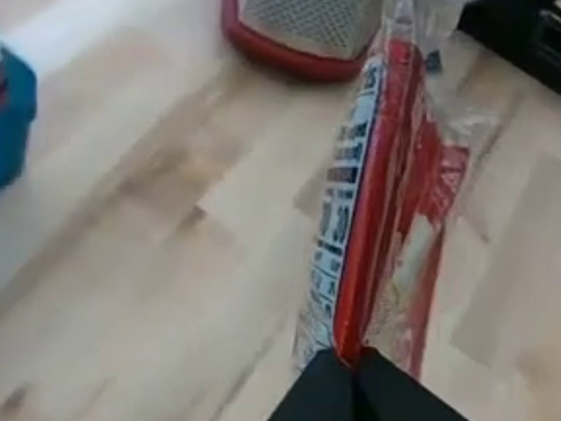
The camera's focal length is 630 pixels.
What is the distance between the camera and pixel (x=487, y=178)? I need it in cm. Reply in plain English. From where the picture was taken, pixel (x=487, y=178) is about 47.9 centimetres away.
Compute the norm of the vector from pixel (x=528, y=266) to pixel (x=279, y=137). I need it in cm. Reply in plain English. The straight-line distance between pixel (x=528, y=266) and pixel (x=279, y=137) is 19.7 centimetres.
How far is pixel (x=226, y=381) located from pixel (x=43, y=275)? I need it in cm. Reply in plain English. In the real scene, pixel (x=226, y=381) and pixel (x=43, y=275) are separated by 11.2 centimetres, point to point.
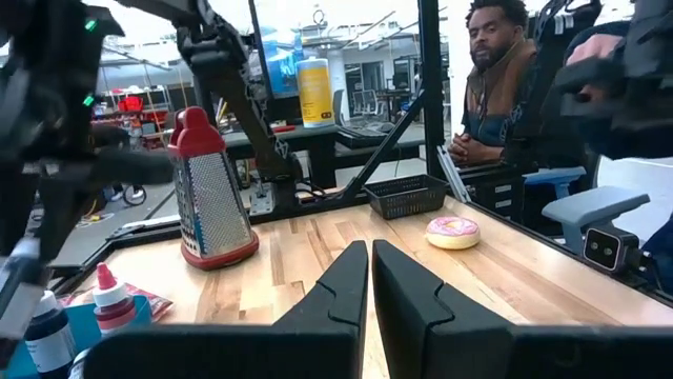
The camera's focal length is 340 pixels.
What is the distance between the camera and pixel (x=321, y=221)? I need it in cm. Reply in plain English. From where the picture was taken, pixel (x=321, y=221) is about 71.6 centimetres away.
Compute the norm of the vector from pixel (x=253, y=224) to pixel (x=33, y=334). I need it in cm. Reply in plain English. The straight-line distance between pixel (x=253, y=224) and pixel (x=33, y=334) is 43.6 centimetres.
How far is pixel (x=16, y=280) located from pixel (x=507, y=301)? I need it in cm. Reply in plain English. In the real scene, pixel (x=16, y=280) and pixel (x=507, y=301) are separated by 46.6 centimetres, point to point.
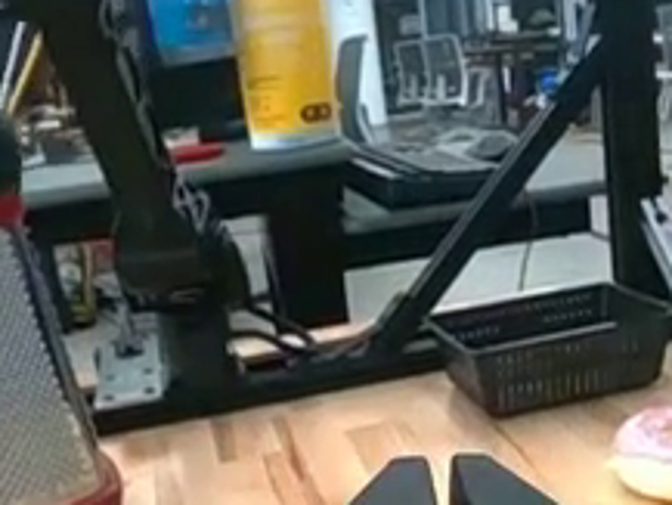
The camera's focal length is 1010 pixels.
What is the distance between the camera and pixel (x=113, y=10)? I need it in cm. Reply in plain English. From where the picture was taken, pixel (x=113, y=10) is about 60.4 centimetres away.
Compute the norm of the vector from pixel (x=593, y=60) to pixel (x=252, y=178). I need it in cm. Reply in plain English. The straight-line distance between pixel (x=593, y=60) and pixel (x=252, y=178) is 42.3 centimetres.
How far is pixel (x=26, y=354) located from pixel (x=113, y=10)? I need it in cm. Reply in plain English. In the real scene, pixel (x=26, y=354) and pixel (x=113, y=10) are separated by 20.8 centimetres, point to point.
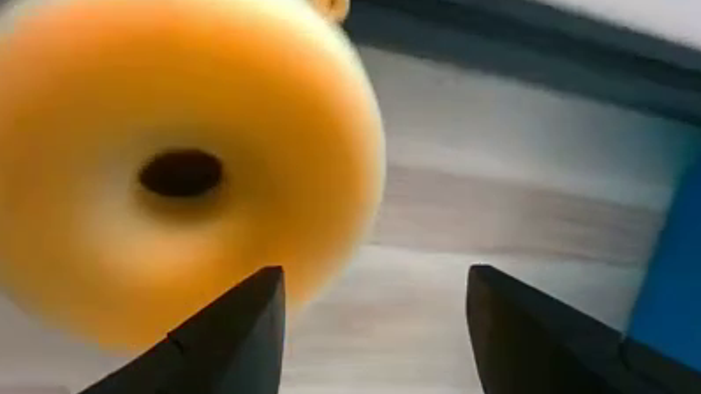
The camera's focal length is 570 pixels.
What is the distance between the camera and pixel (x=506, y=155)? I need it in cm. Reply in plain English. From where the picture was taken, pixel (x=506, y=155) is about 16.6 centimetres away.
Compute the norm of the vector from pixel (x=344, y=329) to pixel (x=506, y=155). I need it in cm. Reply in plain English. The straight-line distance between pixel (x=344, y=329) and pixel (x=506, y=155) is 6.8 centimetres.
How far is pixel (x=647, y=238) located from pixel (x=238, y=51)? I need it in cm. Reply in plain English. In the real scene, pixel (x=647, y=238) and pixel (x=238, y=51) are separated by 16.4 centimetres, point to point.
